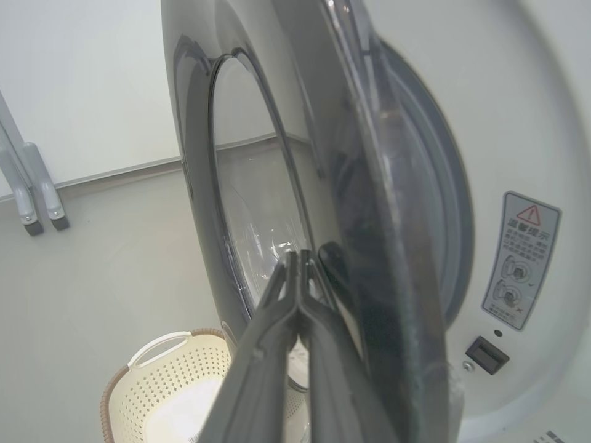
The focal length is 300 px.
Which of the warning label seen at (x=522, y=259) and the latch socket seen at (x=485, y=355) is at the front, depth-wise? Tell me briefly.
That's the warning label.
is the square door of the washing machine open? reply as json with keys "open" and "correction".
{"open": true, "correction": "the door is round, not square"}
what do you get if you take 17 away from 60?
60 minus 17 is 43.
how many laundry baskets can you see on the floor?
there's one laundry basket.
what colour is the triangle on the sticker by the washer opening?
red
